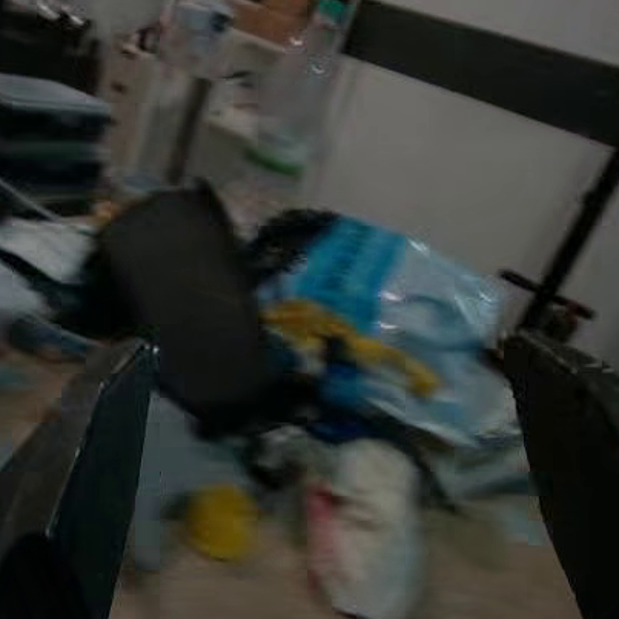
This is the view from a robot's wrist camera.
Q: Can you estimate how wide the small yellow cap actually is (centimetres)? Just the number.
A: 3.4
